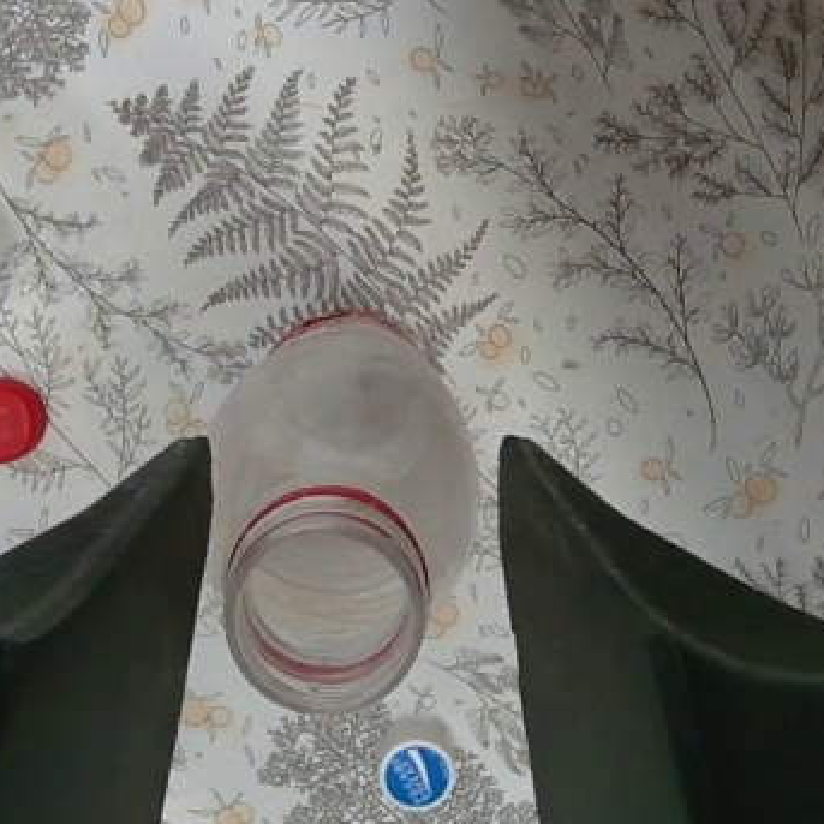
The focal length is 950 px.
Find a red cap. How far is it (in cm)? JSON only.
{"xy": [1, 416], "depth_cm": 35.1}
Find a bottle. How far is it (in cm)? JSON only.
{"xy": [368, 541], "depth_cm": 14.1}
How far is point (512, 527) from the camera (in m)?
0.131
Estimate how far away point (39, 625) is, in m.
0.076
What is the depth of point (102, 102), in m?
0.349
